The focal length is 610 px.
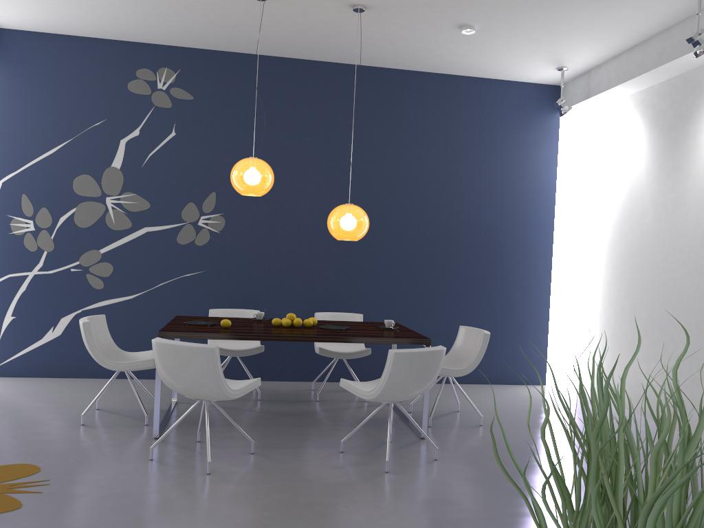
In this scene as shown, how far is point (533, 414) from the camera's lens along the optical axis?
569 centimetres

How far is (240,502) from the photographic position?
3373mm

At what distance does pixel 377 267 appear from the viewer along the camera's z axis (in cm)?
677

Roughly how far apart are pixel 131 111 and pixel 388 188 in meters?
2.82

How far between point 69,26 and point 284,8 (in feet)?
7.51

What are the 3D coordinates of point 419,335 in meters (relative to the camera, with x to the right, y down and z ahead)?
(0.55, 0.58, 4.95)

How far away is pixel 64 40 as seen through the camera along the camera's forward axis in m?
6.19

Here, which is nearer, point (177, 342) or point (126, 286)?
point (177, 342)

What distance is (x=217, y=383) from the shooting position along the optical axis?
150 inches

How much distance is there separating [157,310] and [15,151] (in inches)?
83.6

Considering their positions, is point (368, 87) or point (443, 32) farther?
point (368, 87)

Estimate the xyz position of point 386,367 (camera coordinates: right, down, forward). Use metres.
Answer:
(0.22, 0.68, 3.98)

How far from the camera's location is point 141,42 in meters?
6.32

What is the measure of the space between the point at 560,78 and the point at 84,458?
6.00m

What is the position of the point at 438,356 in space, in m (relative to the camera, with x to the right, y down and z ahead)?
(0.58, 0.62, 4.12)

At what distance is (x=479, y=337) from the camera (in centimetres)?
535

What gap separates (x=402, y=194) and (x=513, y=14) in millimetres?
2281

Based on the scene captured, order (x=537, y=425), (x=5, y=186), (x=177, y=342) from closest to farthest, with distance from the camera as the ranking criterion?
(x=177, y=342) → (x=537, y=425) → (x=5, y=186)

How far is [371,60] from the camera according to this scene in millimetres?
6538

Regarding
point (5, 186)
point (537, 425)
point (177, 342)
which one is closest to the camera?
point (177, 342)

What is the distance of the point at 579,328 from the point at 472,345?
86.7 inches

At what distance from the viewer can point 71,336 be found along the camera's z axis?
6.26m

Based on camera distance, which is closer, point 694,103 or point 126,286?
point 694,103
